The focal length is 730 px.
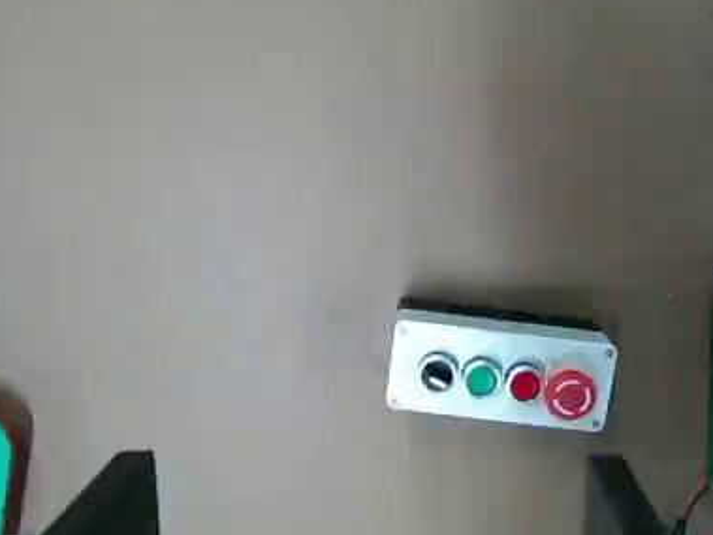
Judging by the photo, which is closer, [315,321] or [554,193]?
[554,193]

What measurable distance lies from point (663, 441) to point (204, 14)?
52.7 centimetres

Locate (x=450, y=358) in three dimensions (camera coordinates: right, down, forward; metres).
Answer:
(0.072, 0.068, 0.552)

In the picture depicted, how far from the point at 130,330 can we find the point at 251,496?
18.0 cm

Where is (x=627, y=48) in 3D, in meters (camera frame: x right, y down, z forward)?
(0.216, -0.175, 0.557)

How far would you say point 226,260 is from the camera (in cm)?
61.9

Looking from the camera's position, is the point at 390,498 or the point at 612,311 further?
the point at 390,498

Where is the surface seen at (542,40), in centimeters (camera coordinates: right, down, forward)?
(14.8, -18.0, 56.1)

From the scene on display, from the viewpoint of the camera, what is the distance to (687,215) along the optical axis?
583mm

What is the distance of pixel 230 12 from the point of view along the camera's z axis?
1.886 feet

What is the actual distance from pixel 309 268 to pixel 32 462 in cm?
30.3

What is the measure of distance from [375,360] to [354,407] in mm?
46

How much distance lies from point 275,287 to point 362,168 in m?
0.12

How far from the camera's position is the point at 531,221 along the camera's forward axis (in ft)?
1.95

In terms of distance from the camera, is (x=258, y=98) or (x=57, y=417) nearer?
(x=258, y=98)

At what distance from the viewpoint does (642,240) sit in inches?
23.23

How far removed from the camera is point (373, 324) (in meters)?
0.62

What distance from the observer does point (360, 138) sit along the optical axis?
0.59 metres

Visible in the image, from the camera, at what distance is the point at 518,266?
0.60 meters

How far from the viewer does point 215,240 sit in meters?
0.62

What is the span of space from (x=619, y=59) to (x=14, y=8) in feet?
1.58
